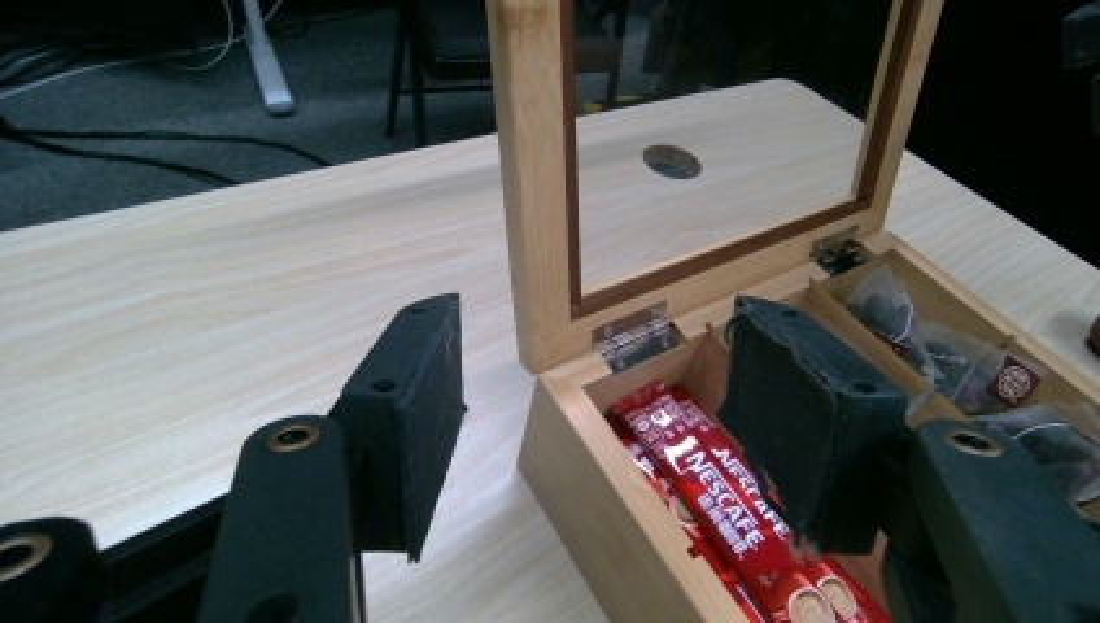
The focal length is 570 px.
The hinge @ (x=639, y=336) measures 18 millimeters across.
